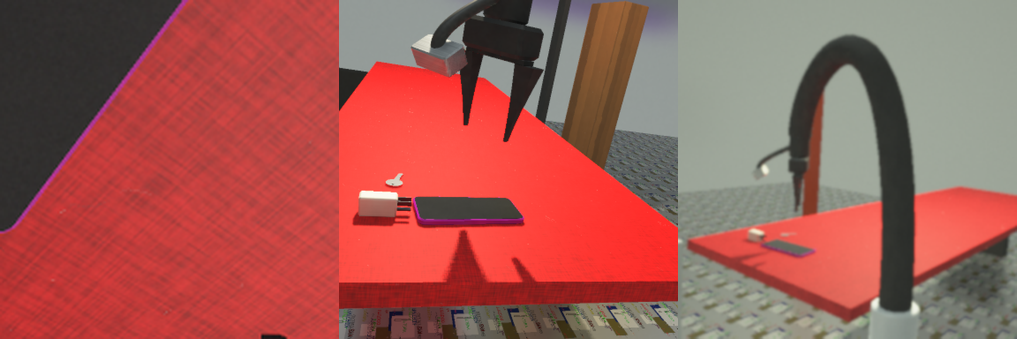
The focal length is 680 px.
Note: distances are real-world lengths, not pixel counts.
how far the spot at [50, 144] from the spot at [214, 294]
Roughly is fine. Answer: About 10 cm
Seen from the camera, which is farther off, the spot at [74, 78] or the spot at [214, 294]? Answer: The spot at [214, 294]
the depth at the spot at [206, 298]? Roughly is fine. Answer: About 28 cm
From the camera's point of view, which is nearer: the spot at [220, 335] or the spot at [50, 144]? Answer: The spot at [50, 144]
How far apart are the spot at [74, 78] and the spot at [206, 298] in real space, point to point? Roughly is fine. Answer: About 12 cm
